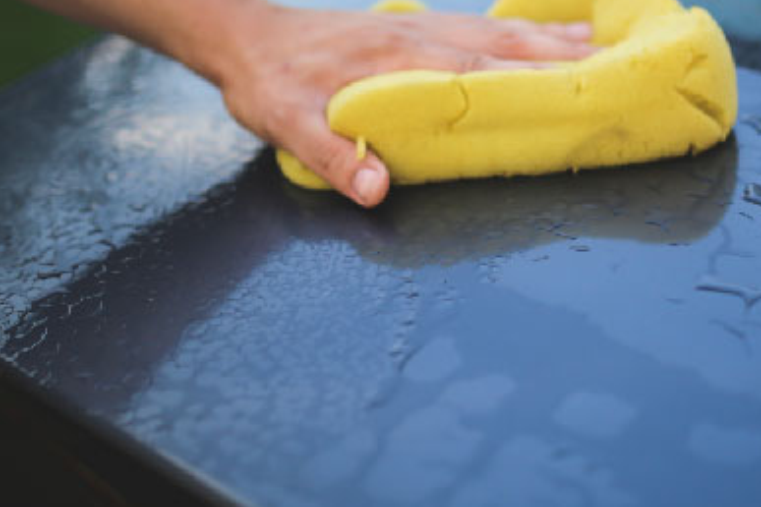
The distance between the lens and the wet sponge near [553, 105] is 50.9 centimetres.
